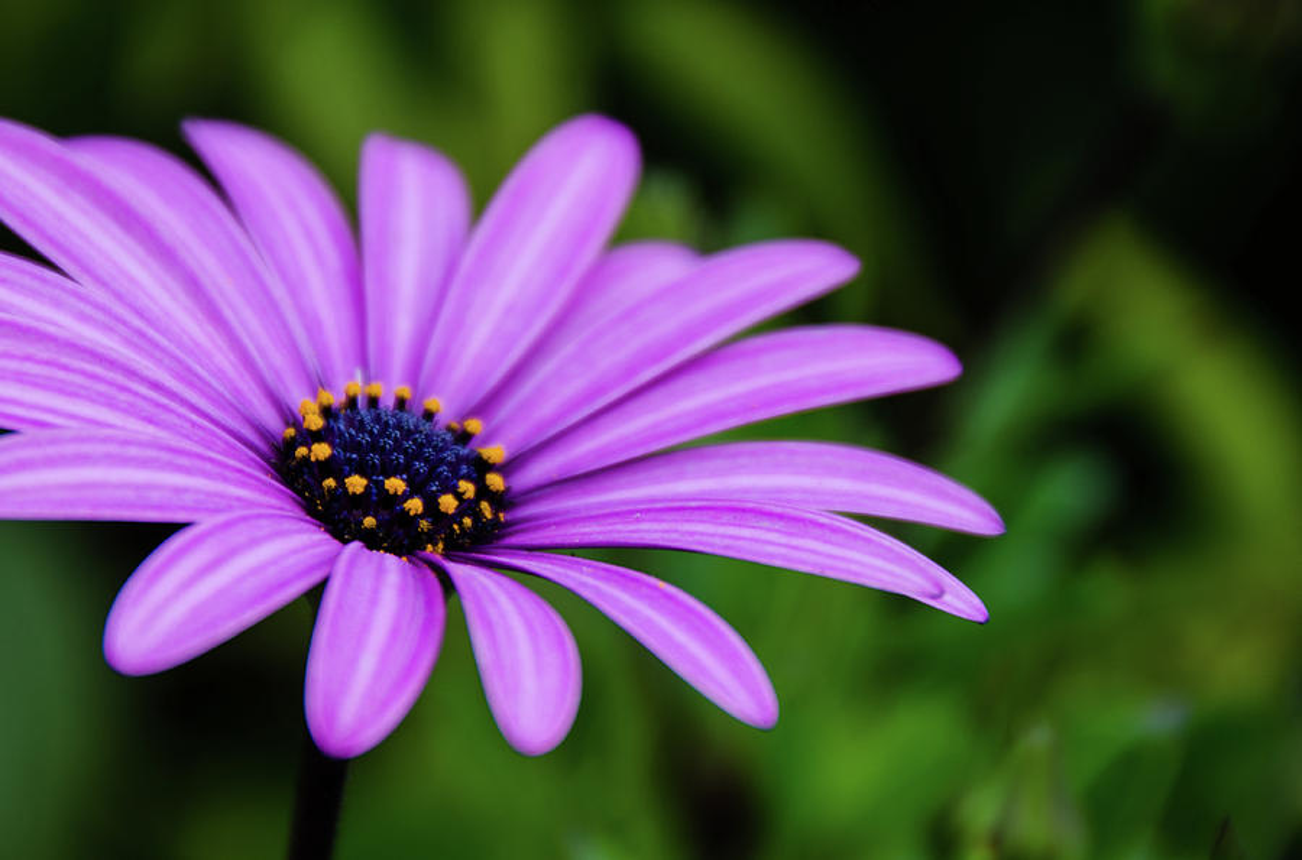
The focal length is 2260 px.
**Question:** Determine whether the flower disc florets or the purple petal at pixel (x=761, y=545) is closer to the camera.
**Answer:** The purple petal

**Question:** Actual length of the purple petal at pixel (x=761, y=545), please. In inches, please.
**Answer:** 0.9 inches

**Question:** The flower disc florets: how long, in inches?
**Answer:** 0.5 inches

